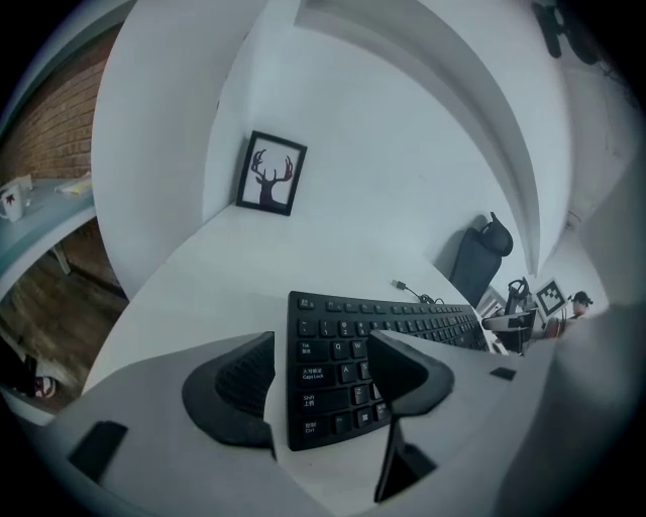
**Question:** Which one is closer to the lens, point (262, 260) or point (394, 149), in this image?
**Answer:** Looking at point (262, 260) and point (394, 149), the camera sits closer to point (262, 260).

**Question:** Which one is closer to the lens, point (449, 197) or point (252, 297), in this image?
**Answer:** Looking at point (449, 197) and point (252, 297), the camera sits closer to point (252, 297).

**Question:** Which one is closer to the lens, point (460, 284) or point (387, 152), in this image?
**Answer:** Looking at point (460, 284) and point (387, 152), the camera sits closer to point (387, 152).

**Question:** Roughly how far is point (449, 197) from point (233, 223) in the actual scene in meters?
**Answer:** The vector from point (449, 197) to point (233, 223) has a length of 0.783 m.

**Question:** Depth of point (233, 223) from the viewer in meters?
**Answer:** From where the picture was taken, point (233, 223) is about 0.284 m away.

